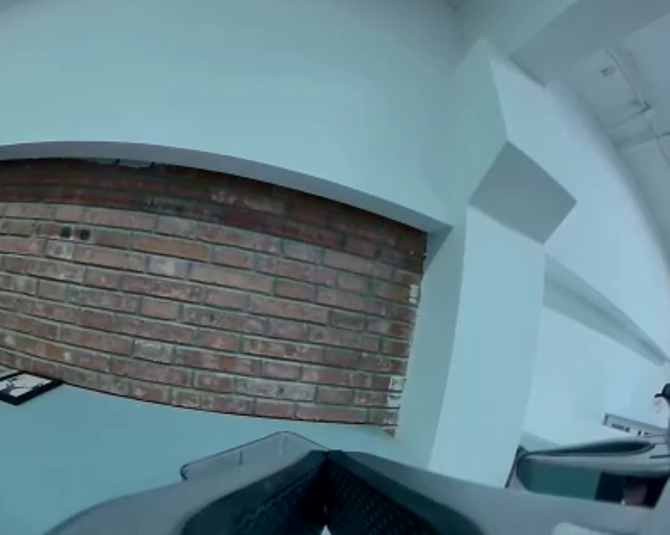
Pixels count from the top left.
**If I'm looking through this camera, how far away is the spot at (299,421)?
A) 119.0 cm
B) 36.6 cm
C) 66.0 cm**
C

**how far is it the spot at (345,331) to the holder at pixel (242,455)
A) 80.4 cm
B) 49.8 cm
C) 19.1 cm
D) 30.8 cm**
B

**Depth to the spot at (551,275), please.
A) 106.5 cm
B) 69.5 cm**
A

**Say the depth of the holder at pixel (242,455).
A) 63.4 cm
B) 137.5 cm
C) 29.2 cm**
C

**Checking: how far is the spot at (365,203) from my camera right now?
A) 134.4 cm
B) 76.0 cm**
B

